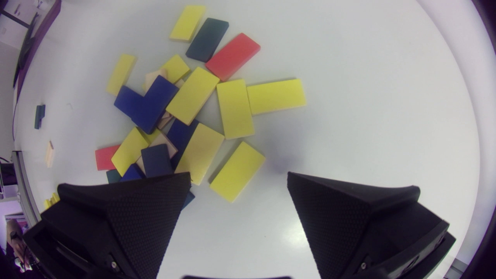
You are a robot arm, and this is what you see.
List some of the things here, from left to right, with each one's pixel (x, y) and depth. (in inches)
red rectangular block: [103, 156], 5.2 in
dark blue rectangular block: [113, 176], 5.1 in
yellow rectangular block: [120, 75], 5.3 in
dark blue rectangular block: [128, 101], 5.2 in
yellow rectangular block: [129, 151], 4.9 in
dark blue rectangular block: [134, 172], 4.6 in
yellow rectangular block: [150, 77], 5.0 in
dark blue rectangular block: [154, 103], 4.7 in
dark blue rectangular block: [156, 159], 4.6 in
yellow rectangular block: [176, 68], 5.1 in
dark blue rectangular block: [179, 134], 5.0 in
yellow rectangular block: [184, 29], 5.3 in
yellow rectangular block: [193, 94], 4.9 in
dark blue rectangular block: [203, 47], 5.1 in
yellow rectangular block: [205, 142], 4.8 in
red rectangular block: [224, 64], 5.1 in
yellow rectangular block: [236, 113], 4.9 in
yellow rectangular block: [245, 161], 4.9 in
yellow rectangular block: [266, 97], 4.9 in

